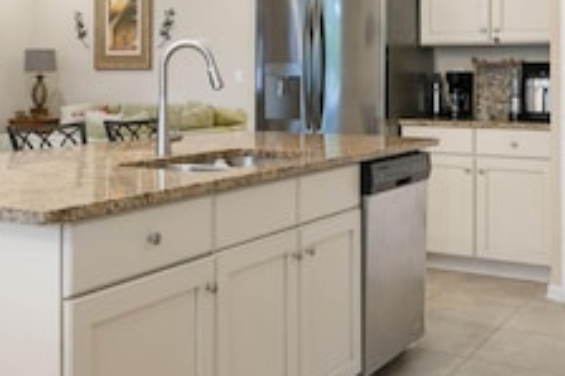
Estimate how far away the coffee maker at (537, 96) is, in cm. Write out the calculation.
Edge pixels: (534, 62), (534, 122)
Actual size ≈ 35.3 cm
Size in pixels = 122 − 62 = 60 px
Focal length ≈ 800 px
Depth = focal length × actual size / size in pixels = 800 × 35.3 / 60 = 470.7 cm
